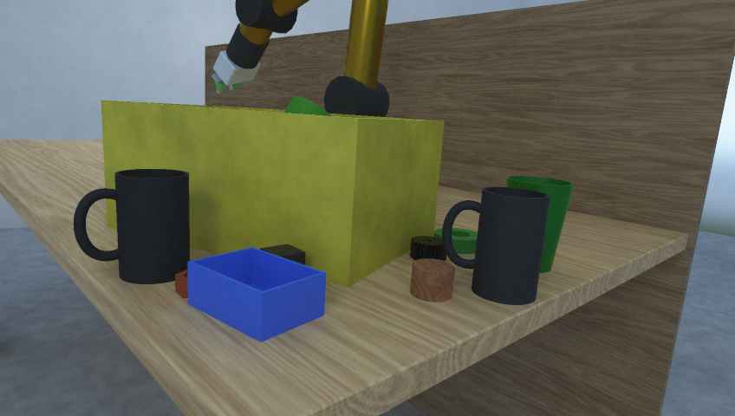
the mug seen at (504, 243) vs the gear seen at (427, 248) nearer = mug
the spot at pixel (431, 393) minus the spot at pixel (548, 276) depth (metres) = 0.762
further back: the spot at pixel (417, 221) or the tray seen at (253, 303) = spot at pixel (417, 221)
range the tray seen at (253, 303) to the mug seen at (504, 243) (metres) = 0.241
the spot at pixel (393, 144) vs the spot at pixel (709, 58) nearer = spot at pixel (393, 144)
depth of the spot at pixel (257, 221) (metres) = 0.529
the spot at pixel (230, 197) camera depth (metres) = 0.542
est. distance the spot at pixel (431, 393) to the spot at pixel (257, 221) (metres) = 0.987
